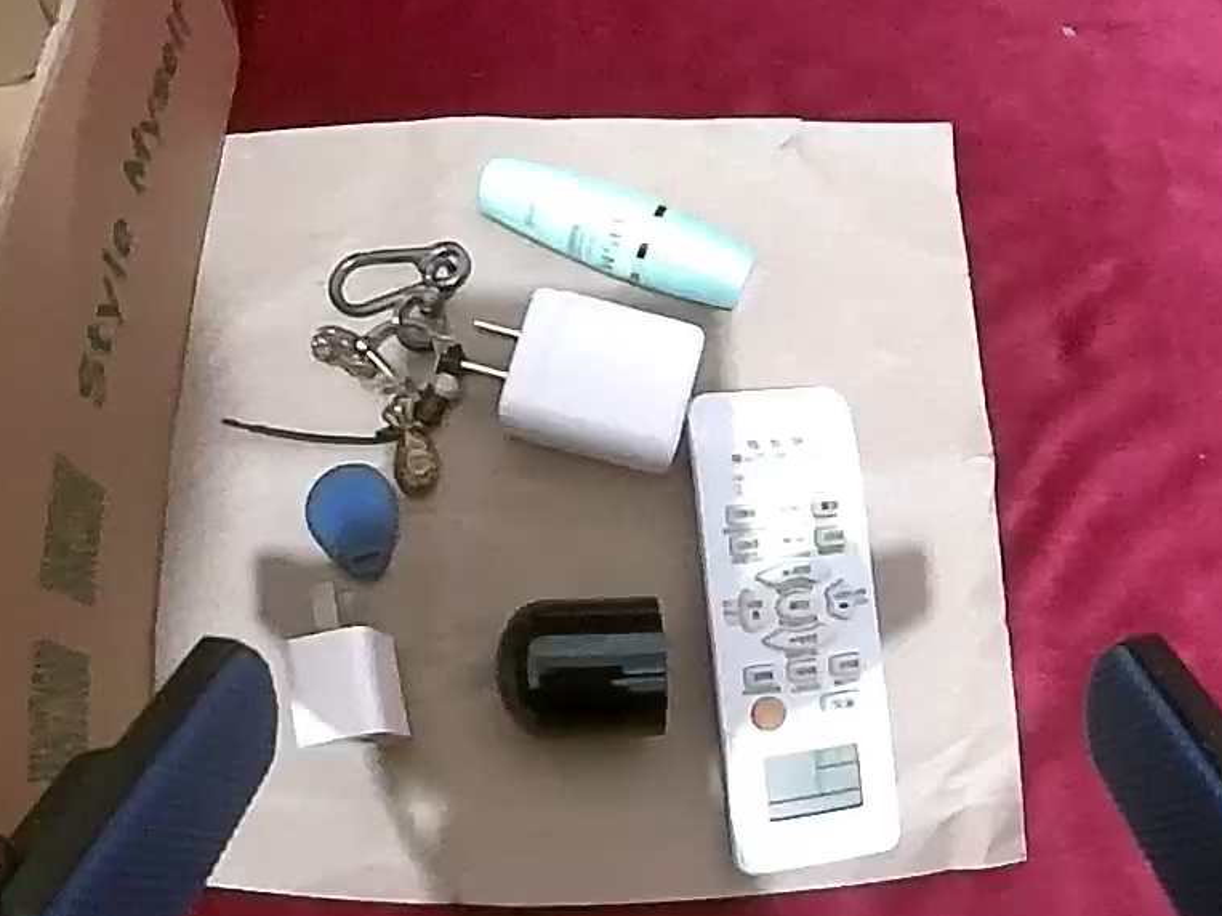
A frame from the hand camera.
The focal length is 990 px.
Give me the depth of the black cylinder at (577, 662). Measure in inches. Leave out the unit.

9

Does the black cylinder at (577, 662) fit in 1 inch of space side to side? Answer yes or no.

No.

